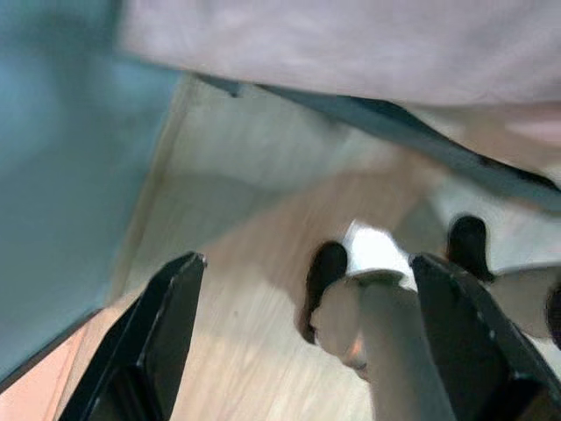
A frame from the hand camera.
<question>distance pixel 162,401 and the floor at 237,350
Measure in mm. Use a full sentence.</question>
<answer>Between pixel 162,401 and the floor at 237,350, the distance is 637 mm.</answer>
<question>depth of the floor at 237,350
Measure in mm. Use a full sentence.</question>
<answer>The camera is separated from the floor at 237,350 by 666 mm.</answer>
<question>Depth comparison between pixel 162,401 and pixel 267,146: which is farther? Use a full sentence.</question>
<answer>When pixel 162,401 and pixel 267,146 are compared by camera distance, the farther is pixel 267,146.</answer>
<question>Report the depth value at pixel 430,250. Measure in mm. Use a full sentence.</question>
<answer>The depth of pixel 430,250 is 661 mm.</answer>
